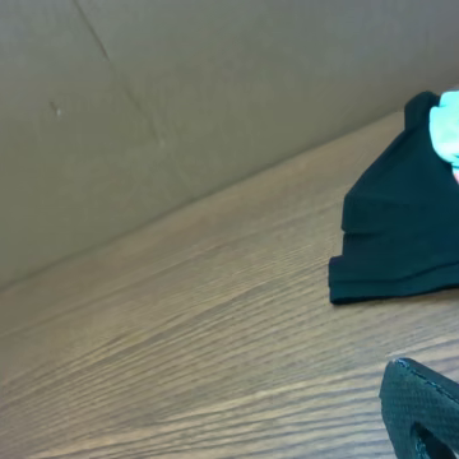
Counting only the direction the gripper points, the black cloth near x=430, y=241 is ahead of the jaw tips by 21.8cm.
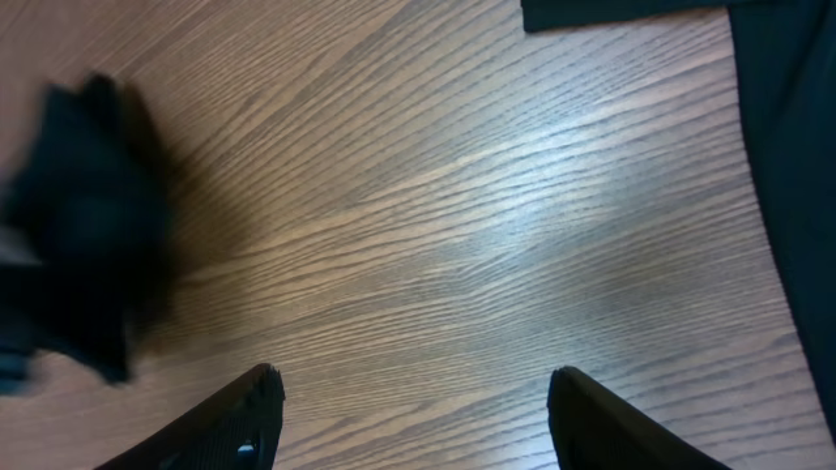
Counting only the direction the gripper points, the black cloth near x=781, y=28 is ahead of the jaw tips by 17.7cm.
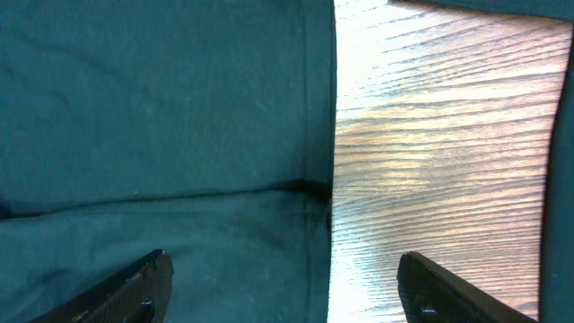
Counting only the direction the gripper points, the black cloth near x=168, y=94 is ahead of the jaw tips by 15.4cm.
